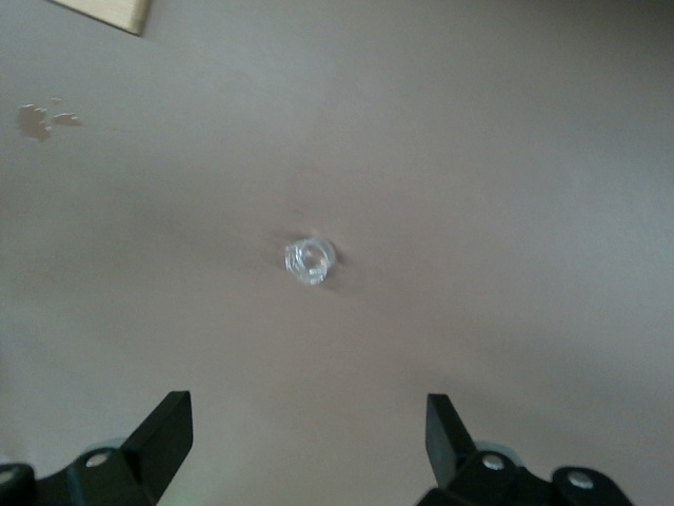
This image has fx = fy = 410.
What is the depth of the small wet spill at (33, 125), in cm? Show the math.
Physical size ≈ 4.8 cm
Edge pixels: (28, 104), (38, 140)
Size in pixels = √((38 − 28)² + (140 − 104)²) = 37 px
Distance from the camera = focal length × physical size ÷ size in pixels = 410 × 4.8 ÷ 37 = 53.2 cm
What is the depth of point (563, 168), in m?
0.443
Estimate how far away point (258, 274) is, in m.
0.523
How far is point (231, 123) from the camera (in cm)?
49.8
